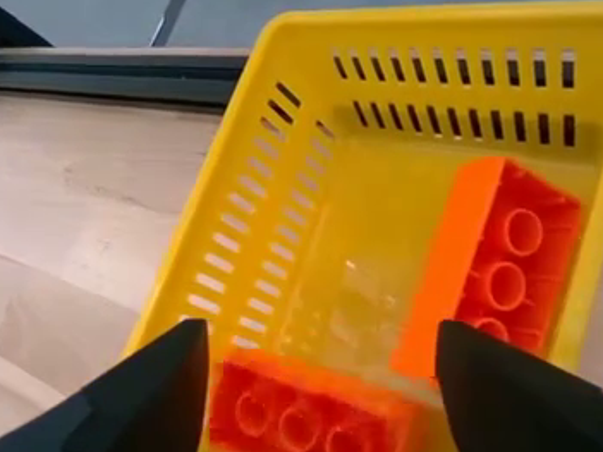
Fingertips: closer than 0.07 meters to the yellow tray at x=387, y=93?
no
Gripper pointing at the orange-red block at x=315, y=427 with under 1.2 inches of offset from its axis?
no
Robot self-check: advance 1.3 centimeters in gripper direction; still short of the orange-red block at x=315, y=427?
yes
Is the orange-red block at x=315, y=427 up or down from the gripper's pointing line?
down
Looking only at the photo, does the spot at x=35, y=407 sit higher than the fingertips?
no
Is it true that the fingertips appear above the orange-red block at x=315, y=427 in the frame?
yes
